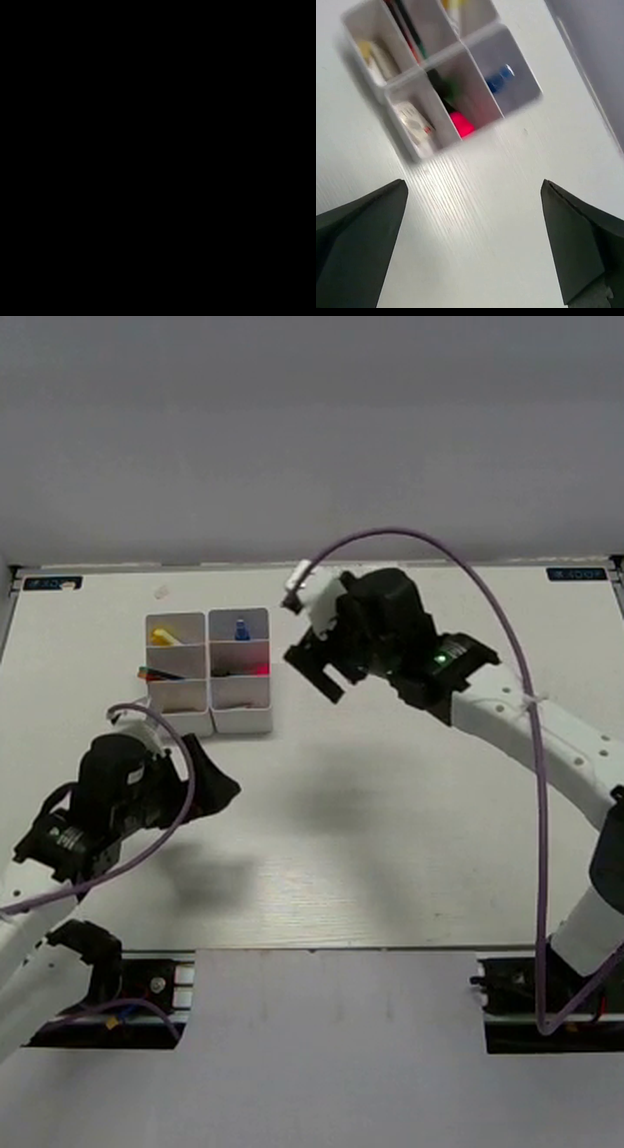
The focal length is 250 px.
Prompt: which one is more distant the surface at column 565, row 148 or the organiser at column 526, row 80
Options: the organiser at column 526, row 80 | the surface at column 565, row 148
Response: the surface at column 565, row 148

Prompt: Tell me the distance between the surface at column 324, row 106 and the white eraser at column 415, row 123.
Options: 50.6 centimeters | 11.6 centimeters | 24.3 centimeters | 105.7 centimeters
Response: 11.6 centimeters

Prompt: What depth does the camera see the surface at column 623, row 246 at?
Options: 10.4 centimeters | 17.5 centimeters | 6.2 centimeters | 29.4 centimeters
Response: 6.2 centimeters

Prompt: Can you tell how far the white eraser at column 415, row 123 is from the camera?
Options: 36.5 centimeters | 108.0 centimeters | 62.8 centimeters | 185.8 centimeters
Response: 36.5 centimeters

Prompt: How far is the surface at column 393, row 197 from me, looking through this camera?
Options: 8.2 centimeters | 21.2 centimeters | 13.2 centimeters
Response: 13.2 centimeters

Prompt: What is the depth value of the tan eraser at column 375, row 54?
Options: 16.6 centimeters | 77.0 centimeters | 35.8 centimeters | 165.8 centimeters
Response: 35.8 centimeters

Prompt: Less than 20 centimeters from the camera: is that where the blue-capped glue bottle at column 500, row 77 is?
Options: Yes | No
Response: No

